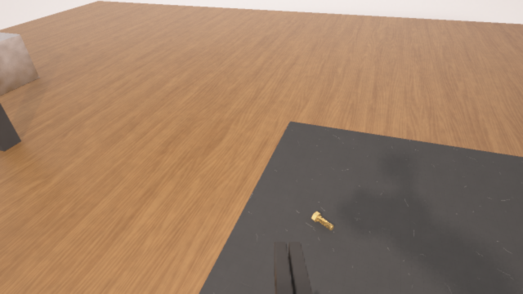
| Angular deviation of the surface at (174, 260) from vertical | 90 deg |
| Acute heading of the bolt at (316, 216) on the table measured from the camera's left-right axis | 49 deg |
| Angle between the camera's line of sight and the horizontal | 36 deg |
